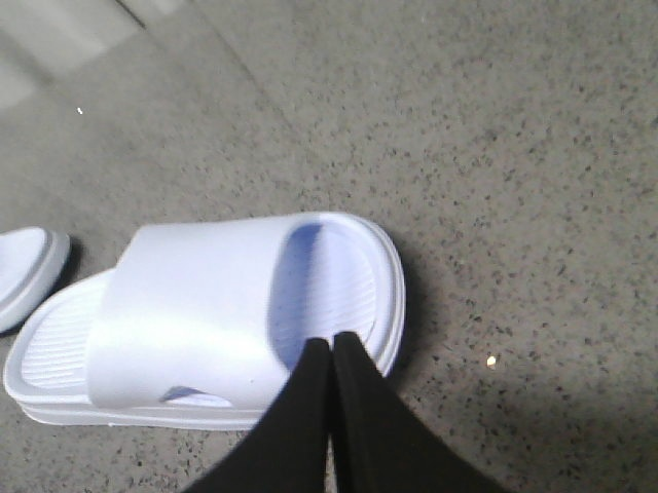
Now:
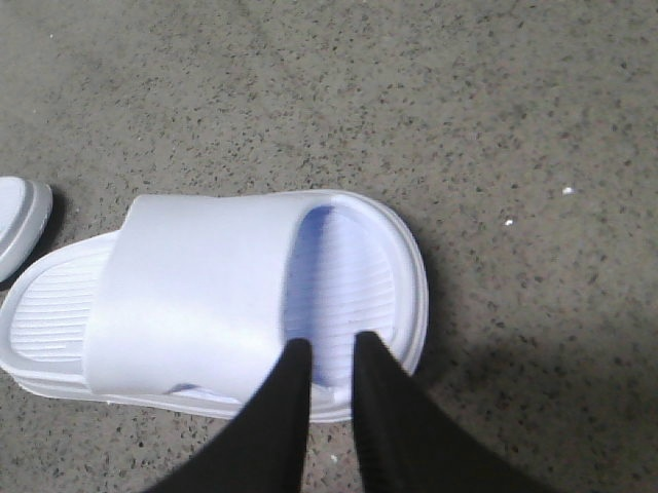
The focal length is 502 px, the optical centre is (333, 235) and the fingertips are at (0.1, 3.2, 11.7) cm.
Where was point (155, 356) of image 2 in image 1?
[152, 363]
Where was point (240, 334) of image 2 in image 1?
[230, 337]
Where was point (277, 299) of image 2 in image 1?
[264, 305]
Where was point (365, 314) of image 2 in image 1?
[349, 316]
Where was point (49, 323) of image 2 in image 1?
[58, 353]
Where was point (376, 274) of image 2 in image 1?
[360, 279]
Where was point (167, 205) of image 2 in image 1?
[167, 232]
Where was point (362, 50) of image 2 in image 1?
[352, 99]
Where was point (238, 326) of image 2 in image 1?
[228, 330]
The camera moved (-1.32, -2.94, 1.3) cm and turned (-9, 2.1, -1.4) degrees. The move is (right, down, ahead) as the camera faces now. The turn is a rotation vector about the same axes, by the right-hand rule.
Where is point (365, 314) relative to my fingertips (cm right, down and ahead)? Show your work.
Same point in image 1: (349, 316)
Lens distortion: small
Without the rotation = (349, 316) rotated by (9, -2.1, 1.4) degrees = (329, 237)
Disparity in y = 237 - 314 = -77 px
Pixels from centre = 237 - 235 = 2 px
Depth = (focal length * move down - pixels from centre * move ahead) / disparity = (502 * (-2.94) - 2 * 1.3) / (-77) = (-1475.88 - 2.6) / (-77) = -1478.48 / (-77) = 19.2 cm
Right of the camera = (x - centre x) * depth / focal length = (365 - 333) * 19.2 / 502 = 1.2 cm
Down from the camera = (y - centre y) * depth / focal length = (314 - 235) * 19.2 / 502 = 3.0 cm
From the fingertips = (right, down, depth) - fingertips = (1.2, 3.0, 19.2) - (0.1, 3.2, 11.7) = (1.1, -0.2, 7.5) cm
Is that point where the fingertips would close? no
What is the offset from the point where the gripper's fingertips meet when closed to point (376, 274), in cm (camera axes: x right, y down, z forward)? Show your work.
Same point in image 1: (360, 279)
Lens distortion: small
Without the rotation = (360, 279) rotated by (9, -2.1, 1.4) degrees = (341, 200)
Disparity in y = 200 - 274 = -74 px
Pixels from centre = 200 - 235 = -35 px
Depth = (focal length * move down - pixels from centre * move ahead) / disparity = (502 * (-2.94) - (-35) * 1.3) / (-74) = (-1475.88 - (-45.5)) / (-74) = -1430.38 / (-74) = 19.3 cm
Right of the camera = (x - centre x) * depth / focal length = (376 - 333) * 19.3 / 502 = 1.7 cm
Down from the camera = (y - centre y) * depth / focal length = (274 - 235) * 19.3 / 502 = 1.5 cm
From the fingertips = (right, down, depth) - fingertips = (1.7, 1.5, 19.3) - (0.1, 3.2, 11.7) = (1.6, -1.7, 7.6) cm
Is that point where the fingertips would close? no
